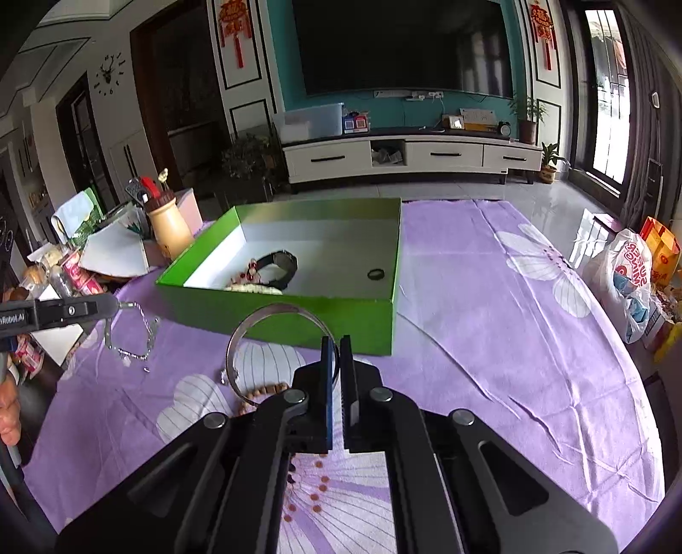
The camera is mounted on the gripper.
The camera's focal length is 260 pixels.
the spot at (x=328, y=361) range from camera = 101 mm
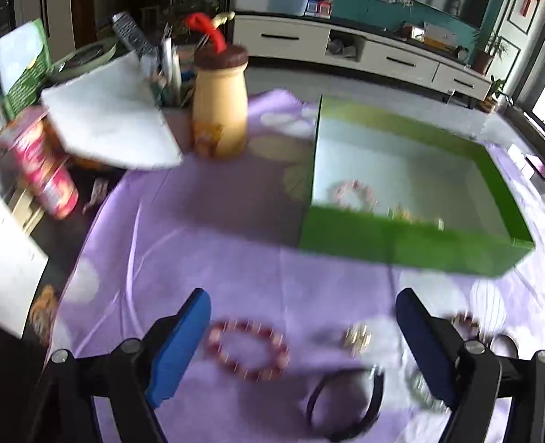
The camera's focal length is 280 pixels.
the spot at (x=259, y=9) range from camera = 1297 mm
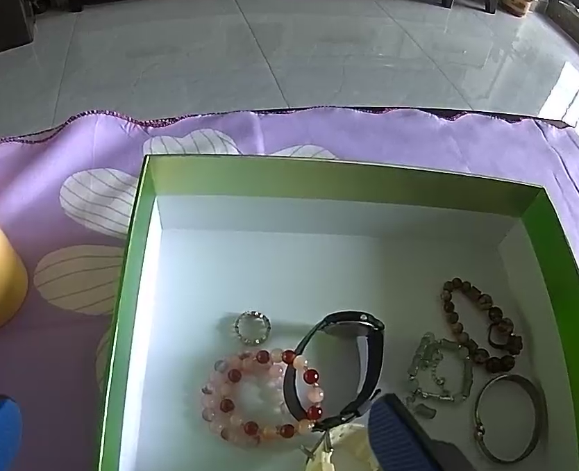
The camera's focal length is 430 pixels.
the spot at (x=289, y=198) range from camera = 269 mm
